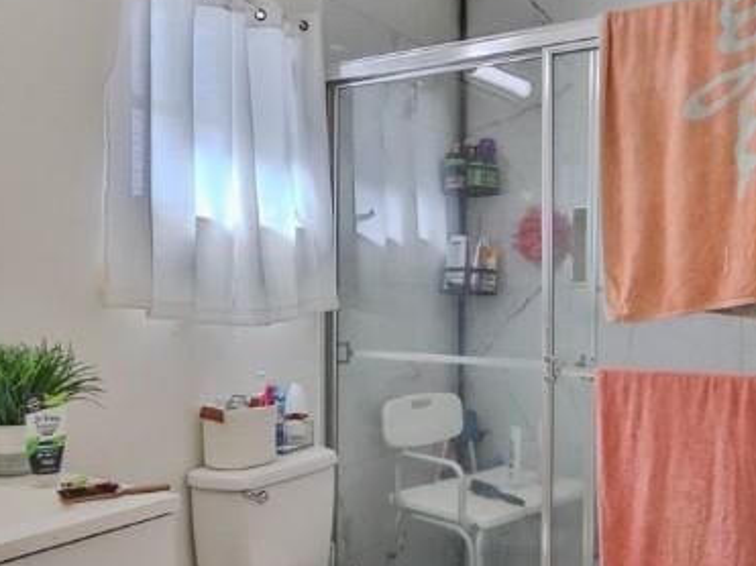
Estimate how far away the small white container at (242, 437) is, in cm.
209.6
